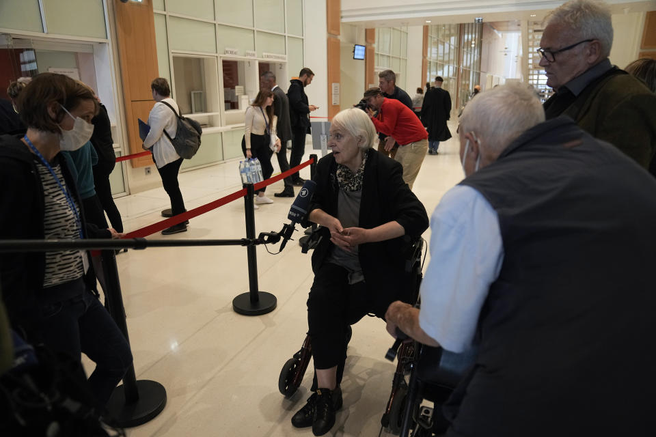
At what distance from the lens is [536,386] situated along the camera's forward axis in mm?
983

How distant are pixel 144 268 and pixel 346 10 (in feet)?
37.5

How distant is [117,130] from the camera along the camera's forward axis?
6938mm

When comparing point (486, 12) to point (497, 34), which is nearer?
point (486, 12)

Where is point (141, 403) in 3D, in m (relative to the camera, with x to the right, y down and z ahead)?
(-0.99, 0.99, 2.42)

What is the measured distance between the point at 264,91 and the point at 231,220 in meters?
1.84

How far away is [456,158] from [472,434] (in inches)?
403

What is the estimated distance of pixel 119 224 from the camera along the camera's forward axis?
4.60m

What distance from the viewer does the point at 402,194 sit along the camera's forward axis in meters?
2.37

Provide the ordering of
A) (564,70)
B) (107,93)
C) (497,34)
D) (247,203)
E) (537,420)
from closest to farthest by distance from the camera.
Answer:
(537,420) → (564,70) → (247,203) → (107,93) → (497,34)

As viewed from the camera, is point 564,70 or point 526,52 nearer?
point 564,70

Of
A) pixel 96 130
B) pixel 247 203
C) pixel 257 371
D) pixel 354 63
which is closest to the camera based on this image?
pixel 257 371

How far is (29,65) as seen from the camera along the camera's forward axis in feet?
19.0

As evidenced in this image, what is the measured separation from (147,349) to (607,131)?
113 inches

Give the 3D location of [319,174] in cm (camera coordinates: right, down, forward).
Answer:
(-5, -25, 256)

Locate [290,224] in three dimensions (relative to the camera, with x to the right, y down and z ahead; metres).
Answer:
(-0.20, 0.04, 2.47)

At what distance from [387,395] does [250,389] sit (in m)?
0.78

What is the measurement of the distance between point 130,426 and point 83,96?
5.31 ft

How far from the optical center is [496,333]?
104 cm

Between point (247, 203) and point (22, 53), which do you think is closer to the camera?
point (247, 203)

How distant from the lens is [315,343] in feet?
7.38

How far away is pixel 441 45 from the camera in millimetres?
24375

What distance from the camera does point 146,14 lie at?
23.6ft
